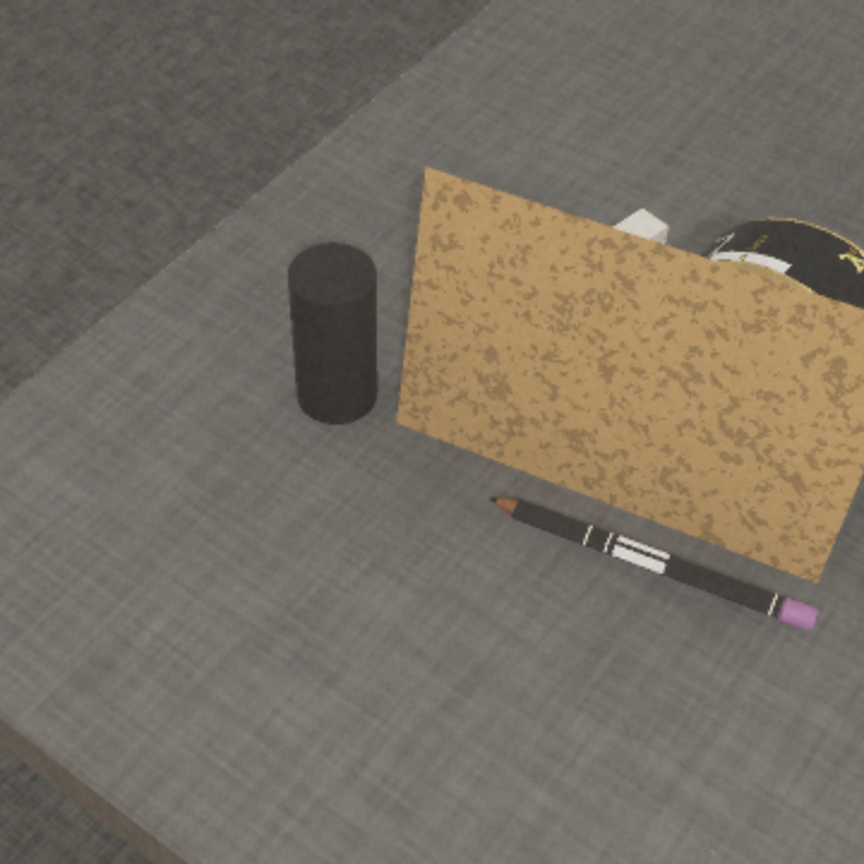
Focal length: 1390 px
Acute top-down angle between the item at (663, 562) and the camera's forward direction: 67 degrees
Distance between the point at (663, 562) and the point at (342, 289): 5.3 inches
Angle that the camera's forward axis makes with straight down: 39 degrees
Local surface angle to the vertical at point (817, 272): 85 degrees
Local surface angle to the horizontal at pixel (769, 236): 25 degrees
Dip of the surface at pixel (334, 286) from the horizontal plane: 0 degrees
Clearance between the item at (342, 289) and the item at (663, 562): 2.3 inches
